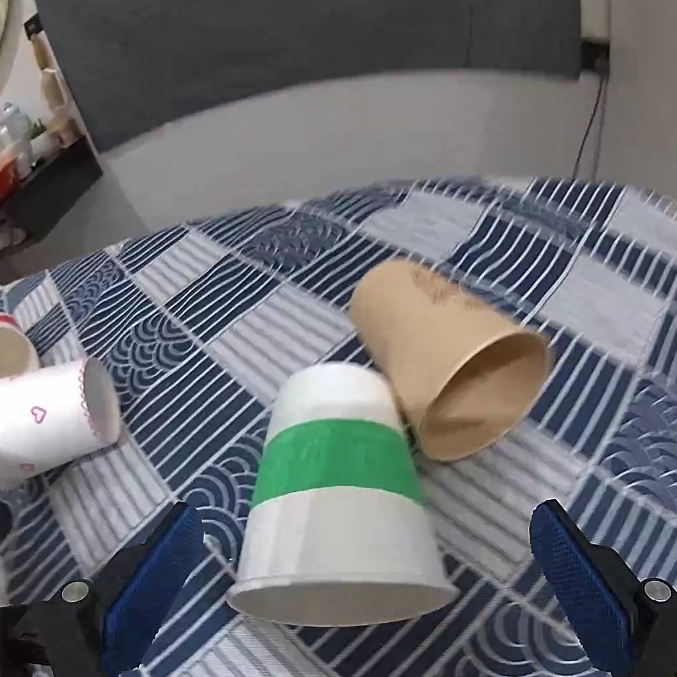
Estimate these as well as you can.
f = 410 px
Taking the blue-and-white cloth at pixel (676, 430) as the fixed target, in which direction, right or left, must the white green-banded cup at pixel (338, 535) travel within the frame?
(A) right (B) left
A
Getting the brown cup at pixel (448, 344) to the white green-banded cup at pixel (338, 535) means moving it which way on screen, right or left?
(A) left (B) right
A
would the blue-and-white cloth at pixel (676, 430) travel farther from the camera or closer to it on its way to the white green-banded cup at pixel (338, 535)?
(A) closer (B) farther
A
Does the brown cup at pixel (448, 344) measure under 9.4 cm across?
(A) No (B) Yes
B
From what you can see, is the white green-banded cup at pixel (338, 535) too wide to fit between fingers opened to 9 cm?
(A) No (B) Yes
A
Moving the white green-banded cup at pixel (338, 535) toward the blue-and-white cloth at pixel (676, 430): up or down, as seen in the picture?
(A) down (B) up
B
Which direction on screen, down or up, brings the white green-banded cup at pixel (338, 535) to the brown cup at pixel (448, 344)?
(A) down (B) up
B
